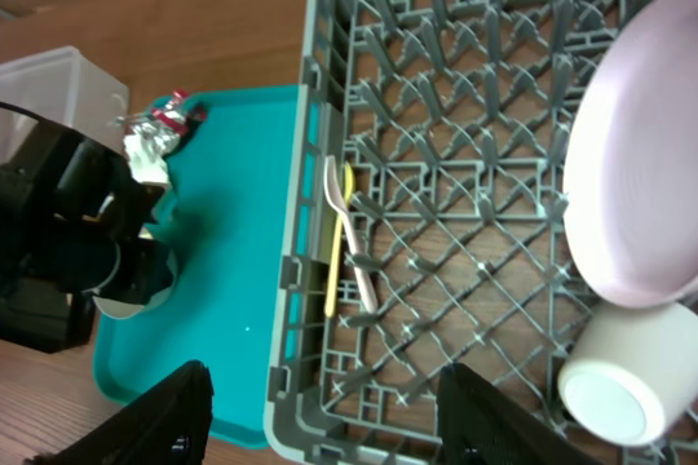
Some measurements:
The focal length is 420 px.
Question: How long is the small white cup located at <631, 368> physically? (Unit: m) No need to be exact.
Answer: 0.10

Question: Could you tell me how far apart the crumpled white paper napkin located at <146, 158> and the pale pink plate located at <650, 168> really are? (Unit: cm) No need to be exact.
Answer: 53

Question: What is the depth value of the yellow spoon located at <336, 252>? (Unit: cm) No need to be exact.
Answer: 42

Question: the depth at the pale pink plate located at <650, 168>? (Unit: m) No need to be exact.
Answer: 0.29

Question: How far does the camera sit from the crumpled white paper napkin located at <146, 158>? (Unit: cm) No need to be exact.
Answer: 55

